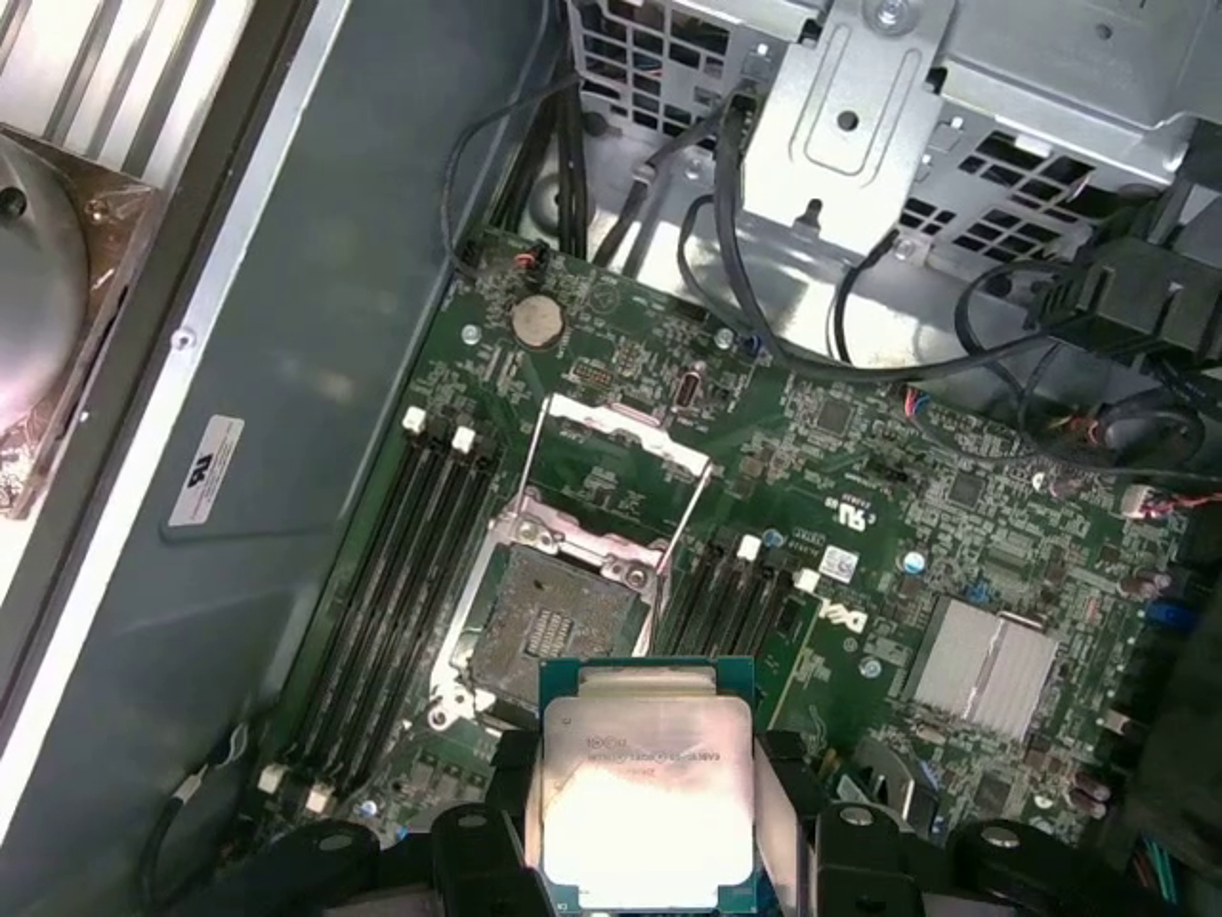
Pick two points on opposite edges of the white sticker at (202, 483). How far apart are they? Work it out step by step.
Real size ≈ 3.0 cm
Edges: (185, 525), (229, 418)
Apparent size = sqrt((229 - 185)^2 + (525 - 418)^2) = 116 px
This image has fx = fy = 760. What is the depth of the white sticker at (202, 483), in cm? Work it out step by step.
Depth = focal length * real size / apparent size = 760 * 3.0 / 116 = 19.7 cm
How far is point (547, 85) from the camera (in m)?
0.292
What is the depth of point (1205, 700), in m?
0.259
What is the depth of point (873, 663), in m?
0.291
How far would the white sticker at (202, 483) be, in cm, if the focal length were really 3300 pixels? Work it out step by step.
Depth = focal length * real size / apparent size = 3300 * 3.0 / 116 = 85.3 cm
